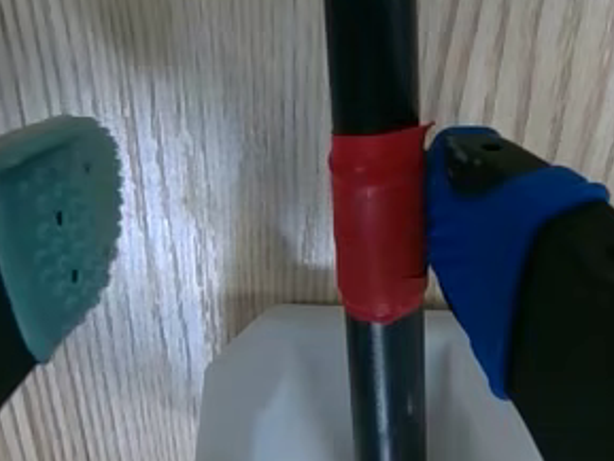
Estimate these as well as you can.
Operator: checking depth order, point (x=338, y=440) or point (x=41, y=398) nearer the camera?
Robot: point (x=338, y=440)
Operator: Does the camera see point (x=442, y=323) at a greater distance than point (x=489, y=315)? Yes or no?
Robot: Yes
Operator: Looking at this photo, what's the depth of point (x=585, y=319) in millimetres? Number only.
Robot: 89
Operator: At what distance from the camera does point (x=273, y=143) appear in millimetres? Number only.
Robot: 136
Operator: Estimate the distance from the camera to point (x=94, y=20). I need it in millimetres. Number only.
Robot: 124
